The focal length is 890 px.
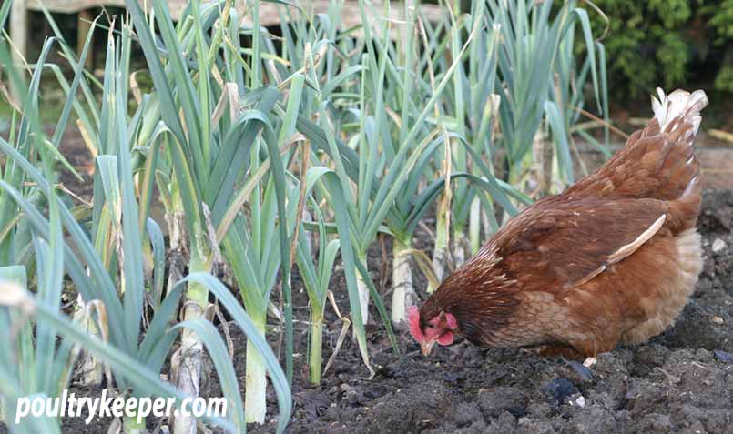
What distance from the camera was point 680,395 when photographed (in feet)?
7.28

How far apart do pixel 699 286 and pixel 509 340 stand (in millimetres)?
1222

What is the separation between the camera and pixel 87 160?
5422mm

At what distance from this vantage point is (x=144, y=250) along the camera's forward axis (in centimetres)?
247

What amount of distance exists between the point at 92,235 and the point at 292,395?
734 mm

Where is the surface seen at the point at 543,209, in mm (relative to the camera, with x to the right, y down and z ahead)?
(542, -22, 2738)

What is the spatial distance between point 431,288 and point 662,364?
36.2 inches

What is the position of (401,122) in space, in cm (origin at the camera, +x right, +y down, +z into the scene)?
(11, -30, 284)

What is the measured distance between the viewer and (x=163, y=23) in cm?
174

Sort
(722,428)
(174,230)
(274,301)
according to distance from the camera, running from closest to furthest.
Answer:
(722,428)
(174,230)
(274,301)

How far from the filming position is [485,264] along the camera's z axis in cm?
264

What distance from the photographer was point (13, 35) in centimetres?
662

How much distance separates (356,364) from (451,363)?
31 centimetres

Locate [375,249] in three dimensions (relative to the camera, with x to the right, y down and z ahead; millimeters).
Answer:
(41, 146, 3975)

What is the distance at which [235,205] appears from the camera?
1847mm

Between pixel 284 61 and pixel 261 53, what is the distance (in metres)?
0.13

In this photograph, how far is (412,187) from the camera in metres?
2.71

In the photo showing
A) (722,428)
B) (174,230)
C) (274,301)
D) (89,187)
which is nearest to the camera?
(722,428)

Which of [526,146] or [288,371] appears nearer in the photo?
[288,371]

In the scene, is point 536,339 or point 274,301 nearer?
point 536,339

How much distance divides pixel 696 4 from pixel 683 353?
4.21 m

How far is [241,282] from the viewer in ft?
6.59

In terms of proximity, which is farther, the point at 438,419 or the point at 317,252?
the point at 317,252
